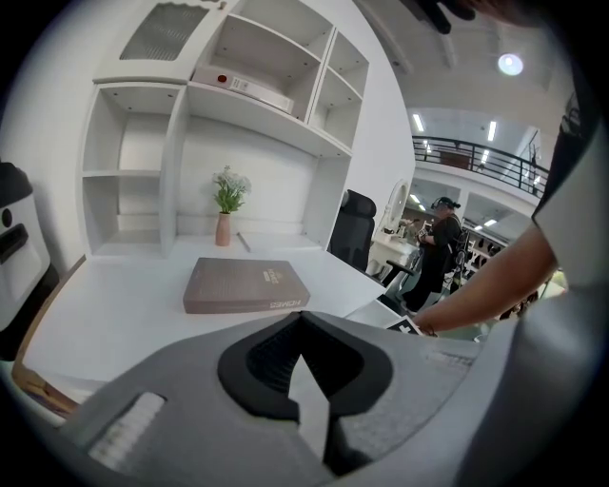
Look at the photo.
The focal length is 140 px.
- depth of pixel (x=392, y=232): 62.6 inches
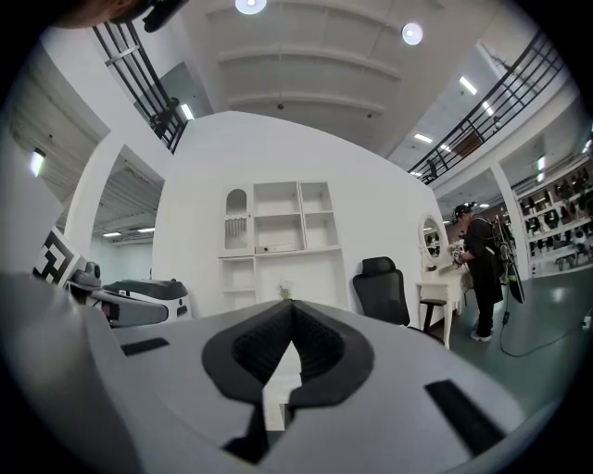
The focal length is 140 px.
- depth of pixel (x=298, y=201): 46.5 inches
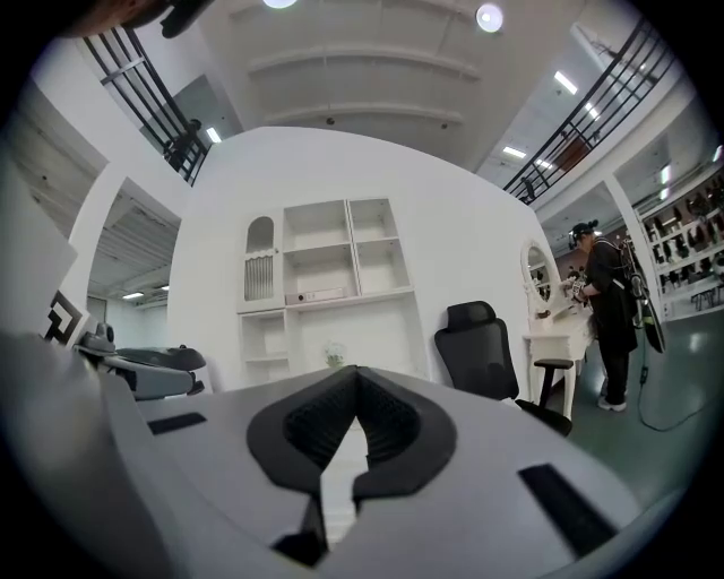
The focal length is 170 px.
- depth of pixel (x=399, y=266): 40.5 inches
